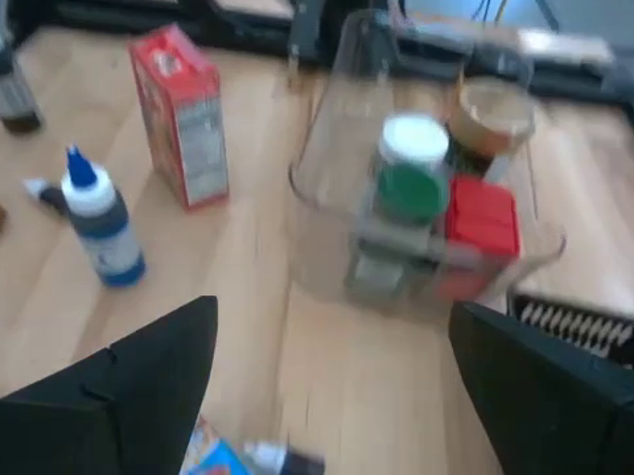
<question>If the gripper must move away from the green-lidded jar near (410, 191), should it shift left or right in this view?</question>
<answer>Left</answer>
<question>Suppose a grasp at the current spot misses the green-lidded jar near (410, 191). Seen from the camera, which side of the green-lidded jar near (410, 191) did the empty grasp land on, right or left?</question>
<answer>Left</answer>
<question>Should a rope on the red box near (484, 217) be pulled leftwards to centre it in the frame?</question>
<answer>Yes</answer>
